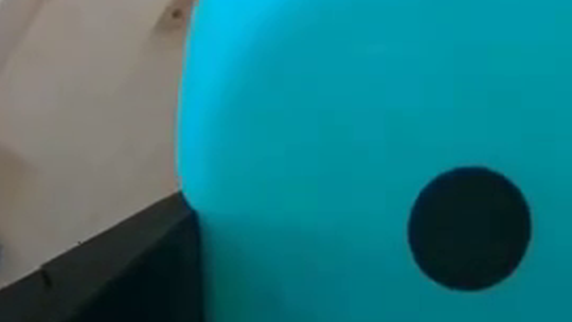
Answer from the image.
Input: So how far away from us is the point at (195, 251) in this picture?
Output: 0.097 m
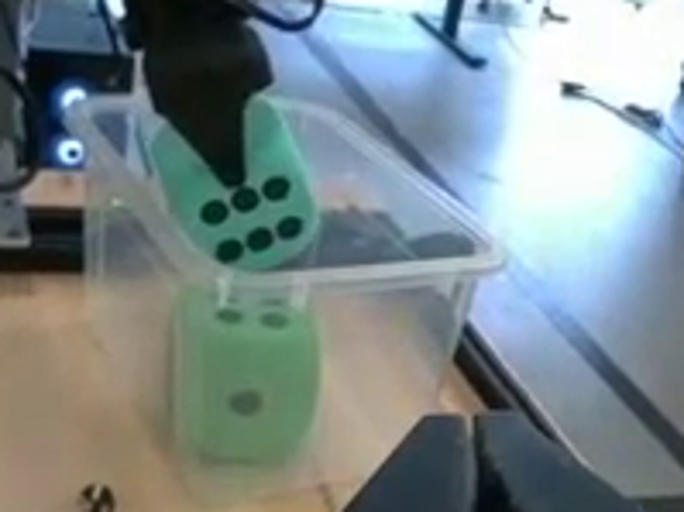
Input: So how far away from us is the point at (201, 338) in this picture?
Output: 0.549 m
